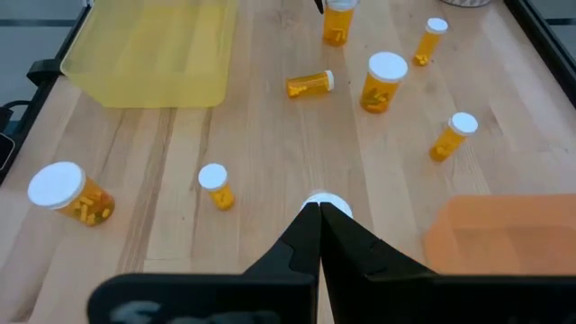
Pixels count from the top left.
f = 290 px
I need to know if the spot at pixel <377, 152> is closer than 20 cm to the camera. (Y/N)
N

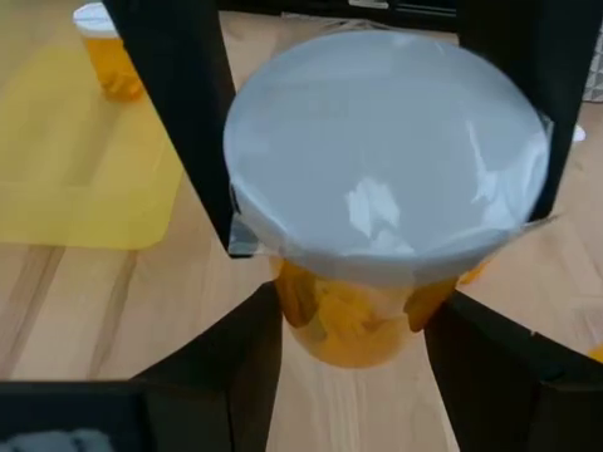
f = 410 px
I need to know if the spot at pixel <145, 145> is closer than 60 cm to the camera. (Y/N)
Y

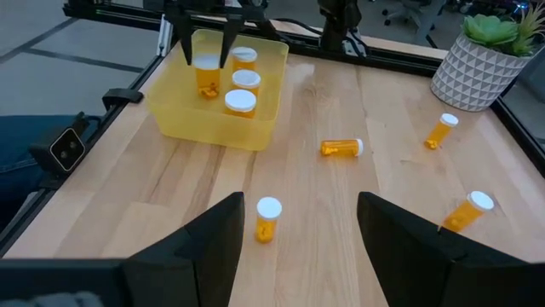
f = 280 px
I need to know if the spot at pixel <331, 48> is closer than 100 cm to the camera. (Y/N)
Y

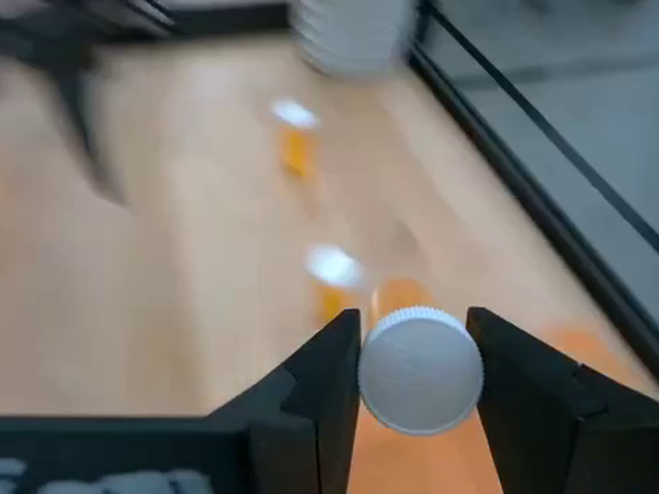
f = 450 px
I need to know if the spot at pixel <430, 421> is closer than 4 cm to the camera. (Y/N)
N

